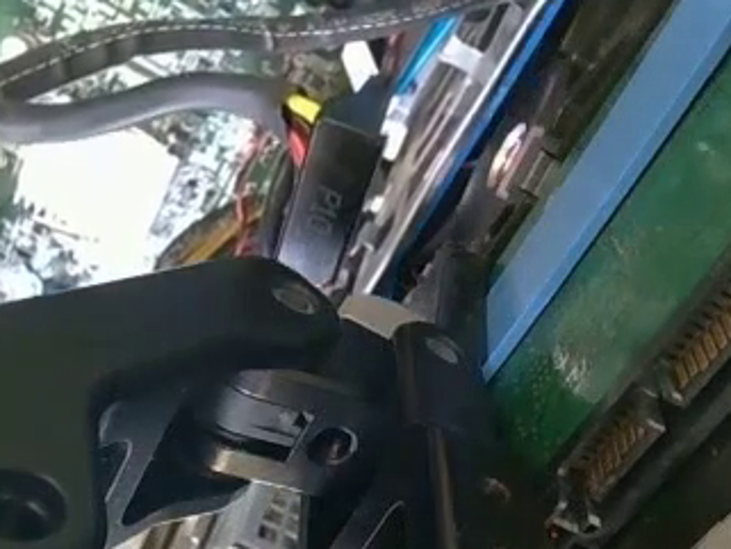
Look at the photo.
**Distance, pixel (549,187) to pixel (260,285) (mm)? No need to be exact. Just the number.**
55

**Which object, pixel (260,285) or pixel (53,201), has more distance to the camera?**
pixel (53,201)

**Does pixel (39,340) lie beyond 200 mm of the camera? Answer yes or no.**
no

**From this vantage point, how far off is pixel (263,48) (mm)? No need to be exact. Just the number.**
174

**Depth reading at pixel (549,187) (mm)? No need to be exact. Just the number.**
143

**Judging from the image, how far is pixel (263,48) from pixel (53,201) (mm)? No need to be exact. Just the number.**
191

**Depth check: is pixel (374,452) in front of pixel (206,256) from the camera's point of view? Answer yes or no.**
yes

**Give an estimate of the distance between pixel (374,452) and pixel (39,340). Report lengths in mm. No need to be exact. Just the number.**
40

